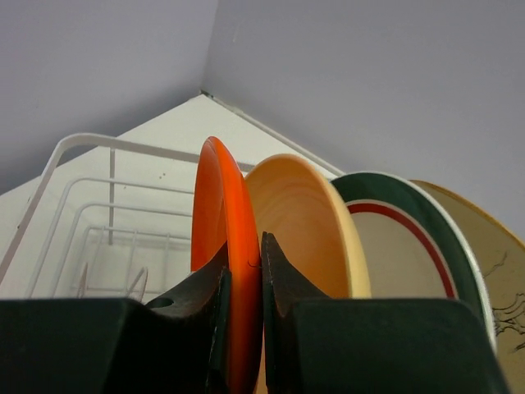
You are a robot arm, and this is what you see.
Which of the two, the orange-red plate at (223, 176) or the tan plate at (498, 250), is closer to the fingers of the gripper?
The orange-red plate

By how much should the gripper move forward to bring its tips level with the dish rack at (102, 230), in centimeters?
10.0 cm

For the dish rack at (102, 230), what's the left/right correction for the gripper, in centimeters?
Left by 15.3 cm

